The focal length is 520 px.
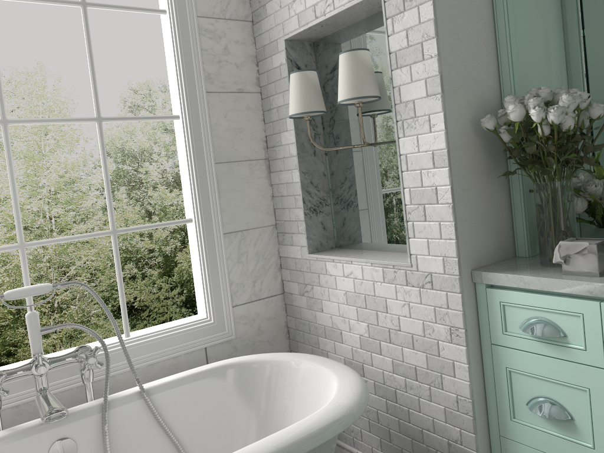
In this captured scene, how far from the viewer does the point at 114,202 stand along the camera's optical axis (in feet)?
24.2

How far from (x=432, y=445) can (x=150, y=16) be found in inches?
287

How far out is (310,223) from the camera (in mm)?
2684

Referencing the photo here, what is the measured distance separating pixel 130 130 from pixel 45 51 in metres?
1.46

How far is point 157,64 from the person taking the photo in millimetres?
7788

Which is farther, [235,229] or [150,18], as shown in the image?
[150,18]

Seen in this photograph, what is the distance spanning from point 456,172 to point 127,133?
6.43 meters

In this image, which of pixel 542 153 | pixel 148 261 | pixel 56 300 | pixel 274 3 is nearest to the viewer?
pixel 542 153

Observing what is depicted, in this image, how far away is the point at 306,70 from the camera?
2410 mm

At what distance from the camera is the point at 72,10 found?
7114 millimetres

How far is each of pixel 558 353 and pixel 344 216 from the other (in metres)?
1.23

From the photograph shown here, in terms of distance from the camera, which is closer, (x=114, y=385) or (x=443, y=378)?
(x=443, y=378)

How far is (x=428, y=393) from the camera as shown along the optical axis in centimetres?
212

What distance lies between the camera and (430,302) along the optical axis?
2049mm

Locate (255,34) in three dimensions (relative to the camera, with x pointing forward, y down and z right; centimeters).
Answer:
(283, -92, -25)

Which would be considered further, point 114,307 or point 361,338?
point 114,307

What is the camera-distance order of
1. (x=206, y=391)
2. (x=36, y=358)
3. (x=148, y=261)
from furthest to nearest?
(x=148, y=261) → (x=206, y=391) → (x=36, y=358)

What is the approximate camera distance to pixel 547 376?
1.77m

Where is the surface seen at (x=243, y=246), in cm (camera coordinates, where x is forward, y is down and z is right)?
(277, 22, -31)

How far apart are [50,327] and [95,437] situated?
1.52 ft

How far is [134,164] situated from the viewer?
755 centimetres

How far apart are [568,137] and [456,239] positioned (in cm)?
52

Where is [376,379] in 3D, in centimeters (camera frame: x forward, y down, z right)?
(237, 79, 34)
